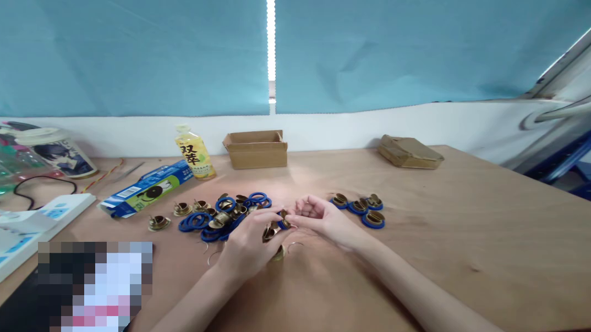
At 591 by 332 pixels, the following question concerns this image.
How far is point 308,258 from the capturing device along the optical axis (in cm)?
29.5

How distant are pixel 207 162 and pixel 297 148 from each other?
0.386m

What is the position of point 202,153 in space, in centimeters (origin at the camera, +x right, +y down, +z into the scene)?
(-24.2, -4.3, 43.0)

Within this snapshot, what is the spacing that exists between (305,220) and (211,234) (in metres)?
0.207

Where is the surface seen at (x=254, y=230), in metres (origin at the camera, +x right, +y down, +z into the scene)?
(-0.051, 0.102, 0.202)

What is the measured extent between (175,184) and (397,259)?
521 millimetres

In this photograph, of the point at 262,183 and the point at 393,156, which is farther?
the point at 393,156

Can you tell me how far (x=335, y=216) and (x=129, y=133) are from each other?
30.58 inches

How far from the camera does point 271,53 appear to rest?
0.476m

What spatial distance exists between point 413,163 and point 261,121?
542mm

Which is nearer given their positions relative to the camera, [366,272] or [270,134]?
[366,272]

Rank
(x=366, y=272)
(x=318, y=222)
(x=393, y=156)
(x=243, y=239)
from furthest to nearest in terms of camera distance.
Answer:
1. (x=393, y=156)
2. (x=366, y=272)
3. (x=318, y=222)
4. (x=243, y=239)

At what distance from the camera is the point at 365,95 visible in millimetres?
596

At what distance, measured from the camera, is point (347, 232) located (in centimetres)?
25.2

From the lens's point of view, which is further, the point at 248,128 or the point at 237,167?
the point at 248,128

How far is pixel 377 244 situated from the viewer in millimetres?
240

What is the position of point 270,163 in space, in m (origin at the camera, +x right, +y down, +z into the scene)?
(-0.080, -0.008, 0.537)

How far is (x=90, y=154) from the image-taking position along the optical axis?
58.2cm

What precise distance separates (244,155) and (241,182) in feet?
0.349

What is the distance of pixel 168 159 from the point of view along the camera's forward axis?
60.3 cm

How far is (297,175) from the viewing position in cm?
52.0

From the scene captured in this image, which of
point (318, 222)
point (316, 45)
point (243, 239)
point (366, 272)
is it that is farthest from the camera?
point (316, 45)

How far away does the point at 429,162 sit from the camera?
1.793 feet
